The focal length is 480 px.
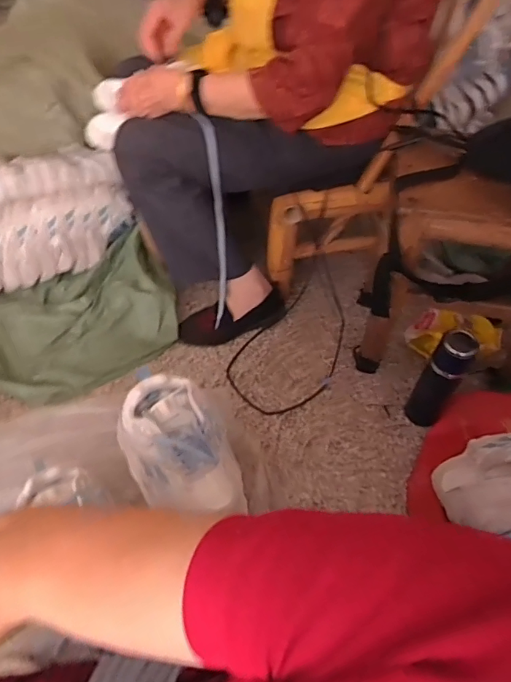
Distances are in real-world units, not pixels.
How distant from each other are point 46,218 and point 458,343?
922 mm

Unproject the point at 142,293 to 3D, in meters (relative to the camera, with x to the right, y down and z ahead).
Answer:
(-0.250, -0.105, 1.058)

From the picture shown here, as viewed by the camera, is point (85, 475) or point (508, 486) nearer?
point (508, 486)

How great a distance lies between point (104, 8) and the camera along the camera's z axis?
135.4cm

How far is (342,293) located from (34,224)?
738 mm

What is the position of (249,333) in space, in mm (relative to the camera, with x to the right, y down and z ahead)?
(-13, -17, 1059)

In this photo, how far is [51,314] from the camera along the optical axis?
1109 millimetres

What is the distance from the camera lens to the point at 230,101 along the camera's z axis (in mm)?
712

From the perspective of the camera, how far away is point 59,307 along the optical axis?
3.667 ft

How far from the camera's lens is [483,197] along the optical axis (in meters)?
0.707

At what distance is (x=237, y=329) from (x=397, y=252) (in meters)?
0.441

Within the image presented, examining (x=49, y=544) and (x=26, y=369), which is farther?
(x=26, y=369)

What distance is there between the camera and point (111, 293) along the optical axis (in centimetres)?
106.3

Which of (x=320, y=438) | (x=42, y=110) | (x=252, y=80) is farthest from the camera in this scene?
(x=42, y=110)

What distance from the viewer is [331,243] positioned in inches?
40.47

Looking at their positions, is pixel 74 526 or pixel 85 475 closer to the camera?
pixel 74 526

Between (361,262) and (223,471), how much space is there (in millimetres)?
685

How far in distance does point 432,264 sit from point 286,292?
331 millimetres

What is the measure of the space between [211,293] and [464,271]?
58.2 centimetres

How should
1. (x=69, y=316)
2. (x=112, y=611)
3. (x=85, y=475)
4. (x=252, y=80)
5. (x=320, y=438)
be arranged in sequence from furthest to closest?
(x=69, y=316)
(x=320, y=438)
(x=85, y=475)
(x=252, y=80)
(x=112, y=611)

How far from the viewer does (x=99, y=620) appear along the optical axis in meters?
0.244

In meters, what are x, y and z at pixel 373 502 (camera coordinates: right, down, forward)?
(0.210, 0.288, 0.854)

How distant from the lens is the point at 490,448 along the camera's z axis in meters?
0.719
